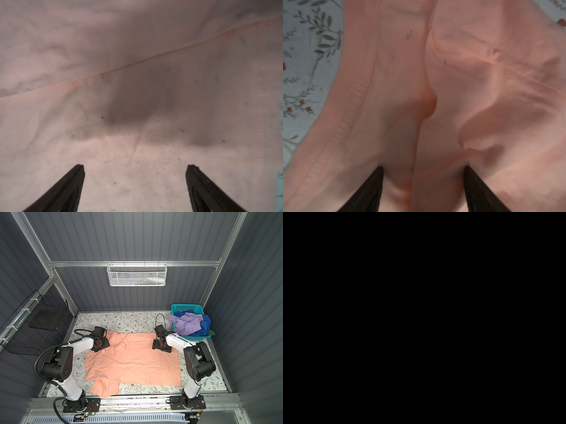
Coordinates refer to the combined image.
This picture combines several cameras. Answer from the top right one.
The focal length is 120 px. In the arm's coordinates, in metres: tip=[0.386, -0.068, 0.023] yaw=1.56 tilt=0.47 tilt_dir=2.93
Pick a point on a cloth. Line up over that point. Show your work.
Cloth: at (429, 102)
Going straight down, the gripper lands at: (421, 172)
Gap right in the picture ≈ 0.007 m
Gap up in the picture ≈ 0.053 m
Picture right, in the arm's axes = (cos(yaw), sin(yaw)) = (cos(1.56), sin(1.56)) = (0.011, 1.000)
Picture up, in the arm's axes = (-sin(yaw), cos(yaw)) = (-1.000, 0.011)
Move = gap right · picture right + gap up · picture up = 0.007 · (0.011, 1.000) + 0.053 · (-1.000, 0.011) = (-0.053, 0.008) m
Target = tip + move = (0.386, -0.068) + (-0.053, 0.008) = (0.333, -0.060) m
Distance to move = √((-0.053)² + 0.008²) = 0.054 m
Already lined up (within 0.02 m)? 0.054 ≥ 0.02, so no
